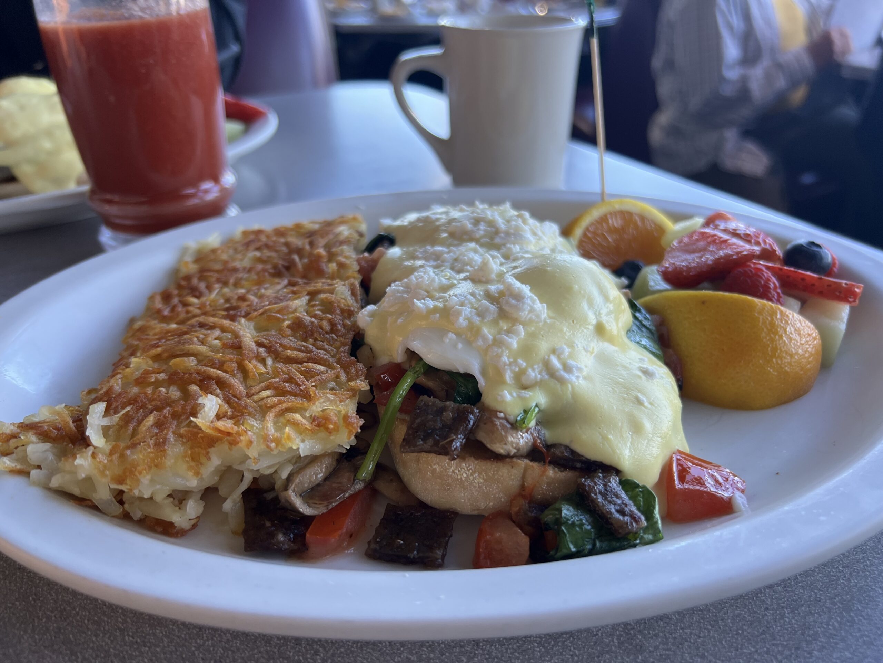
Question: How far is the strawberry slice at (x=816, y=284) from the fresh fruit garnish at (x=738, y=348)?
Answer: around 52 mm

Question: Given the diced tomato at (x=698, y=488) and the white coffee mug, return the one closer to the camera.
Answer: the diced tomato

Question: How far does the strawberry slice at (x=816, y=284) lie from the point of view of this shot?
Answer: around 370 mm

